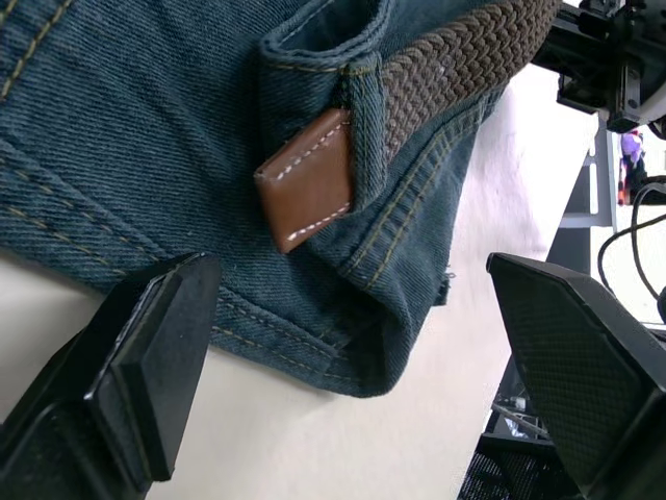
**Question:** depth of the spot at pixel (65, 222)
Measure in centimetres.
**Answer:** Roughly 7.4 cm.

**Question:** depth of the spot at pixel (623, 372)
Measure in centimetres.
**Answer:** Roughly 5.9 cm.

**Question:** depth of the spot at pixel (24, 342)
Measure in centimetres.
**Answer:** Roughly 7.7 cm.

**Question:** depth of the spot at pixel (62, 157)
Measure in centimetres.
**Answer:** Roughly 7.4 cm.

**Question:** depth of the spot at pixel (290, 123)
Measure in centimetres.
**Answer:** Roughly 9.2 cm.

**Question:** depth of the spot at pixel (118, 273)
Measure in centimetres.
**Answer:** Roughly 8.2 cm.

